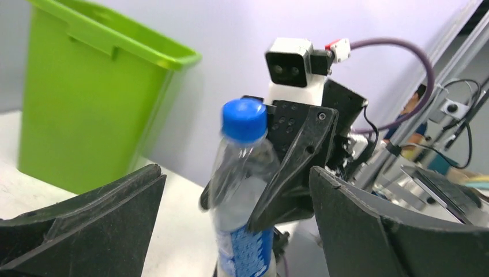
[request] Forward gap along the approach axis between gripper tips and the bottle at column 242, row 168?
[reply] In the gripper's forward direction, the gap from the tips to the bottle at column 242, row 168 measures 1.4 centimeters.
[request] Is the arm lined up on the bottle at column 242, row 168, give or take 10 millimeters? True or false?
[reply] false
